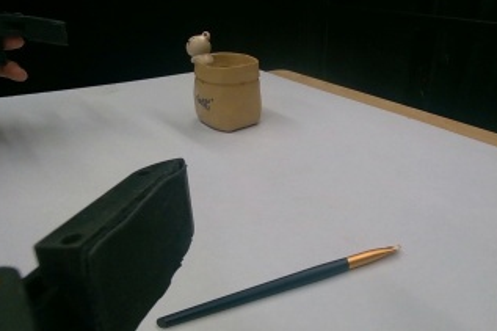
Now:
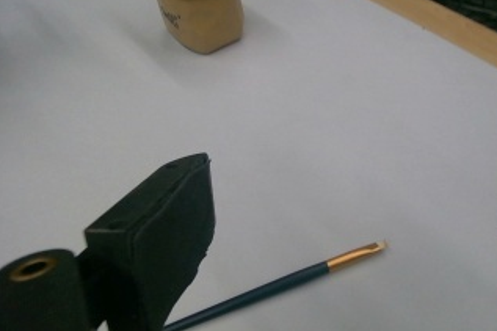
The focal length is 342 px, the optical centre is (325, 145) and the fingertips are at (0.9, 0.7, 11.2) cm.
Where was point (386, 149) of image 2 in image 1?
[391, 187]
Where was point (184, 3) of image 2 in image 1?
[218, 88]
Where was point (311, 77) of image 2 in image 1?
[320, 146]
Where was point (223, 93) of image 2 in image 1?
[244, 154]
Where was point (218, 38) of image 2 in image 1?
[242, 118]
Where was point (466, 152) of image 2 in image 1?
[465, 190]
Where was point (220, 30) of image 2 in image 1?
[244, 112]
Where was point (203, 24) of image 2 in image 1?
[231, 105]
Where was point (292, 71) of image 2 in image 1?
[304, 142]
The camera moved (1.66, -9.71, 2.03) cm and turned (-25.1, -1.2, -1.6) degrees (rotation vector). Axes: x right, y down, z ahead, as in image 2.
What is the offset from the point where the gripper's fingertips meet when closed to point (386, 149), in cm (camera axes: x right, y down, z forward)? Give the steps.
Same point in image 1: (391, 187)
Lens distortion: small
Corrected for the turn = (391, 187) rotated by (25.1, 1.2, 1.6) degrees = (403, 35)
Parallax in y = 35 - 149 = -114 px
Pixels from centre = 35 - 145 = -110 px
Depth = (focal length × move down - pixels from centre × move ahead) / parallax = (342 × (-9.71) - (-110) × 2.03) / (-114) = (-3320.82 - (-223.3)) / (-114) = -3097.52 / (-114) = 27.2 cm
Right of the camera = (x - centre x) × depth / focal length = (386 - 325) × 27.2 / 342 = 4.9 cm
Down from the camera = (y - centre y) × depth / focal length = (149 - 145) × 27.2 / 342 = 0.3 cm
Offset = (right, down, depth) - fingertips = (4.9, 0.3, 27.2) - (0.9, 0.7, 11.2) = (4.0, -0.4, 16.0) cm
Between the fingers? no
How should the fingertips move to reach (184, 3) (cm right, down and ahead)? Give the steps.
Same point in image 1: (218, 88)
Lens distortion: small
Corrected for the turn = (218, 88) rotated by (25.1, 1.2, 1.6) degrees = (210, -93)
Parallax in y = -93 - 3 = -96 px
Pixels from centre = -93 - 145 = -238 px
Depth = (focal length × move down - pixels from centre × move ahead) / parallax = (342 × (-9.71) - (-238) × 2.03) / (-96) = (-3320.82 - (-483.14)) / (-96) = -2837.68 / (-96) = 29.6 cm
Right of the camera = (x - centre x) × depth / focal length = (184 - 325) × 29.6 / 342 = -12.2 cm
Down from the camera = (y - centre y) × depth / focal length = (3 - 145) × 29.6 / 342 = -12.3 cm
Offset = (right, down, depth) - fingertips = (-12.2, -12.3, 29.6) - (0.9, 0.7, 11.2) = (-13.1, -13.0, 18.4) cm
Between the fingers? no
